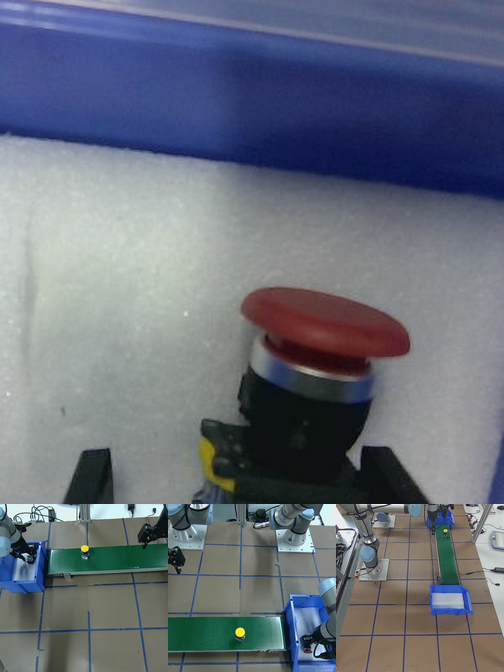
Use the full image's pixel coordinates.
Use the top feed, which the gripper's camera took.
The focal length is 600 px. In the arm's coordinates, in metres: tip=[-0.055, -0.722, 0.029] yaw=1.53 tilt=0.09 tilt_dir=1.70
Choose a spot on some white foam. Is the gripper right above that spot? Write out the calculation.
White foam: pixel (27, 337)
Spot straight below the gripper: (234, 479)
Gap right in the image ≈ -0.052 m
Gap up in the image ≈ 0.040 m
Image right, in the arm's axes = (cos(yaw), sin(yaw)) = (cos(1.53), sin(1.53)) = (0.041, 0.999)
Image up, in the arm's axes = (-sin(yaw), cos(yaw)) = (-0.999, 0.041)
Move = gap right × image right + gap up × image up = -0.052 × (0.041, 0.999) + 0.040 × (-0.999, 0.041) = (-0.042, -0.050) m
Target = tip + move = (-0.055, -0.722) + (-0.042, -0.050) = (-0.097, -0.772) m
Distance to move = √((-0.042)² + (-0.050)²) = 0.065 m
Lined up (within 0.02 m)? 0.065 ≥ 0.02, so no
